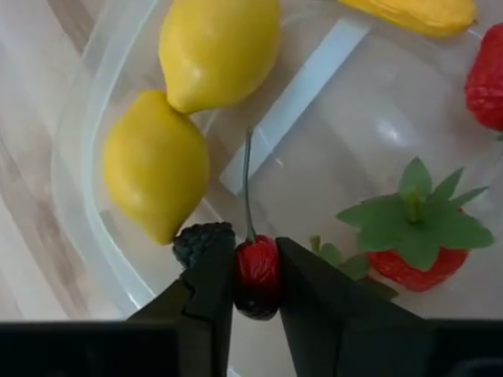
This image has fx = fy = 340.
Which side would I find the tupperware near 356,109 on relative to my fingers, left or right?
Right.

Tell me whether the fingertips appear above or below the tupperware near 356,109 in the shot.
Below.

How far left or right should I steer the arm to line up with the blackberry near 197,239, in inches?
0.8 in left.

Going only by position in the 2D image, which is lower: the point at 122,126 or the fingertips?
The fingertips.

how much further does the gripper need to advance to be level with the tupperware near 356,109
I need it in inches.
Approximately 1.9 in.

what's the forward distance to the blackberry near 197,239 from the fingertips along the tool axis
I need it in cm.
Approximately 3.3 cm.

